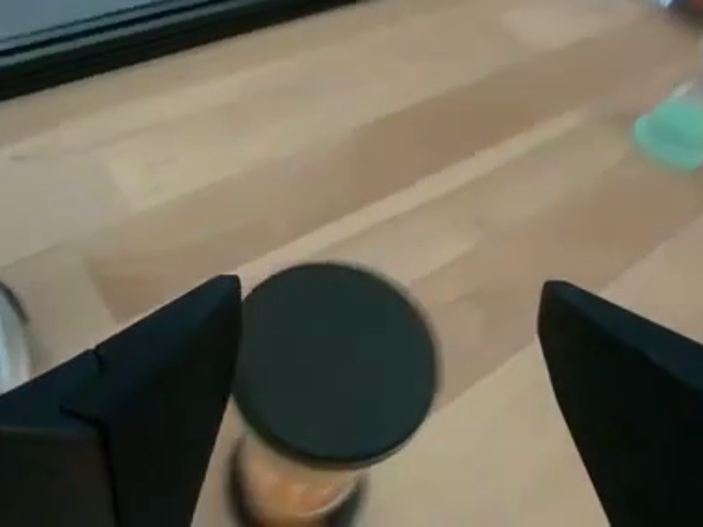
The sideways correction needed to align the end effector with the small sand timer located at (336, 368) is one centimetre left.
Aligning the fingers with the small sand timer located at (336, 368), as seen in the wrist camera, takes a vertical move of two centimetres down.
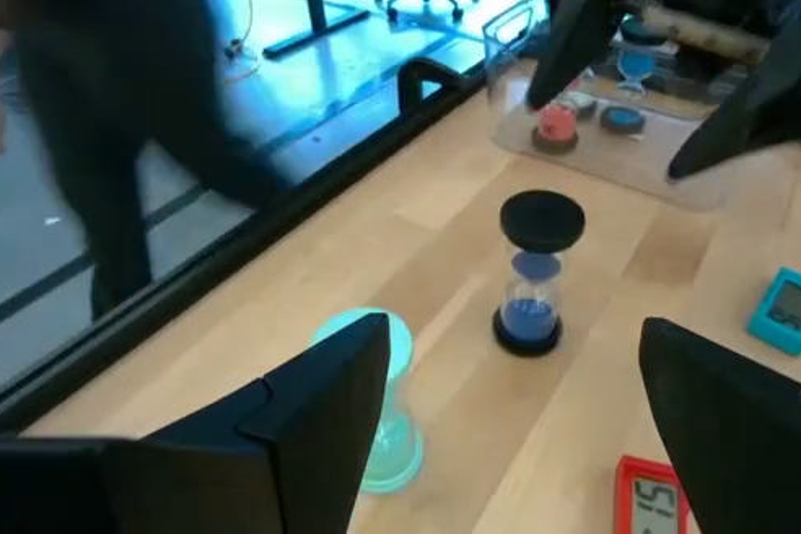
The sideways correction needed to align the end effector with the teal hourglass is four centimetres left.
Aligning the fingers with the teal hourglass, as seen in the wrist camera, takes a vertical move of thirteen centimetres down.
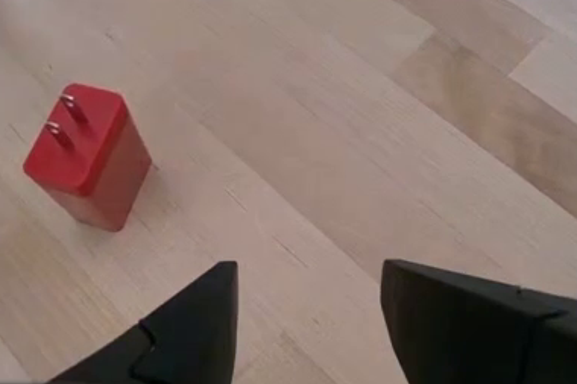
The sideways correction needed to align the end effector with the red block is eight centimetres left.
